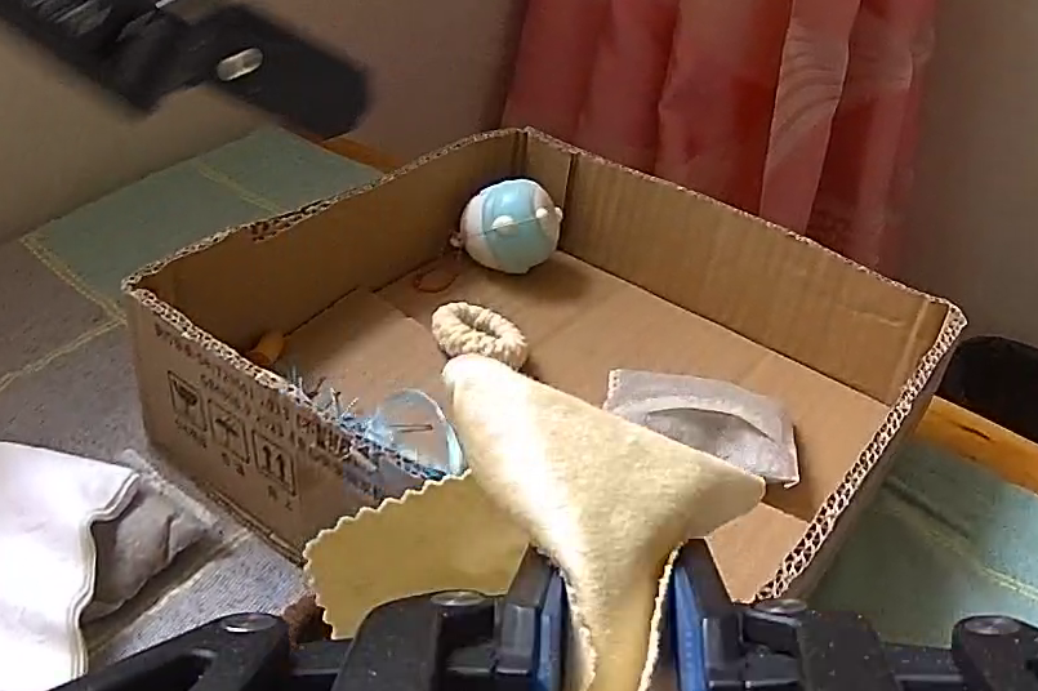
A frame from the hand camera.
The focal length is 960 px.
Q1. How far should the blue-white plush ball located at x=512, y=218 move left/right, up/down and forward/back, in the camera's frame, to reach where the yellow cloth located at x=570, y=480 is? Use metres.
A1. Right 0.047 m, down 0.078 m, back 0.333 m.

Q2. Is the blue-white plush ball thinner than 0.03 m in width? Write 1 for yes and 0 for no.
A2. 0

